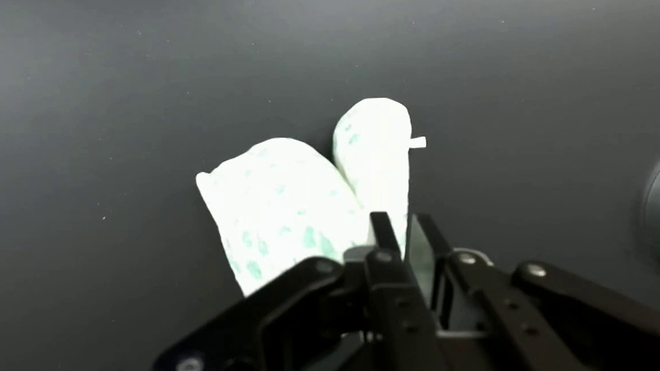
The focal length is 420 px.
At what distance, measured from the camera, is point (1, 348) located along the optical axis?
1.202 feet

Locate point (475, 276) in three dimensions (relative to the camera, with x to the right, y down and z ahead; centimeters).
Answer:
(4.1, 2.6, 11.7)

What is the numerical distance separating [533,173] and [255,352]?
0.397 metres

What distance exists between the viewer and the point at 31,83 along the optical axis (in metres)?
0.336

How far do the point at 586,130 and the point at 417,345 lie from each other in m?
0.420

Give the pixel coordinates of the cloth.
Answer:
(291, 209)

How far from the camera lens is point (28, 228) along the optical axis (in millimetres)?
354

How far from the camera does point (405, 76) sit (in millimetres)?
381

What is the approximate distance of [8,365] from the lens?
37.0cm

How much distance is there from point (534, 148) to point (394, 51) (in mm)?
169

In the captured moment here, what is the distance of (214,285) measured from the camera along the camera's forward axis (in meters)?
0.386

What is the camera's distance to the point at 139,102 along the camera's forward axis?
35.1cm

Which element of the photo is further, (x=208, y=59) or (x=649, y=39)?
(x=649, y=39)

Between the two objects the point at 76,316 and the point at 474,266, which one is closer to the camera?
the point at 474,266

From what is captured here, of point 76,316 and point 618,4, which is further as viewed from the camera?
point 618,4

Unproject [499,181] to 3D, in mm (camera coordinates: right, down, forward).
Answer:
(166, -4, 413)

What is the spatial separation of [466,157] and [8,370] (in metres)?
0.461

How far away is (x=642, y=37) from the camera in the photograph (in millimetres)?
410
